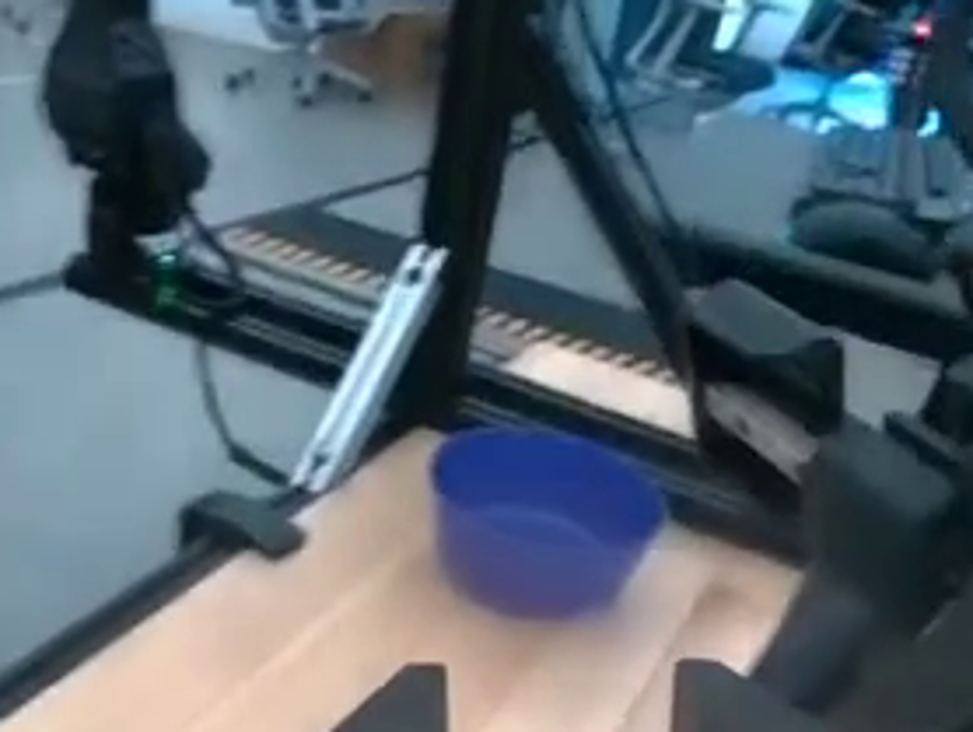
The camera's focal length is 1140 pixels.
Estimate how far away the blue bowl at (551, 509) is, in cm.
56.5
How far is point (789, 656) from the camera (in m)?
0.214
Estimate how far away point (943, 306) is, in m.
0.881
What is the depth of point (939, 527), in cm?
21.3
